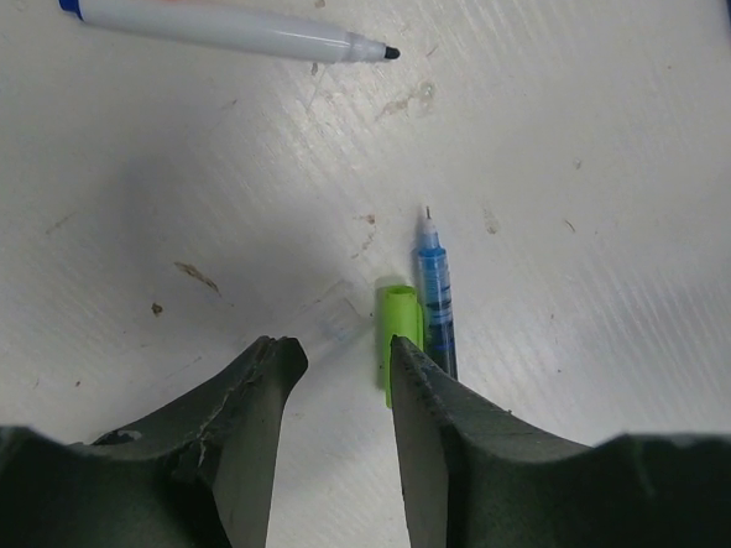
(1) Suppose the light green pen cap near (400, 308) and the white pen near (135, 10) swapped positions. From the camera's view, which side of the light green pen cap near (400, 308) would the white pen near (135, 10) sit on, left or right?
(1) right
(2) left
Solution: 1
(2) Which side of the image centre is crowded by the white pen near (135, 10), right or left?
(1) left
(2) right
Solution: 1
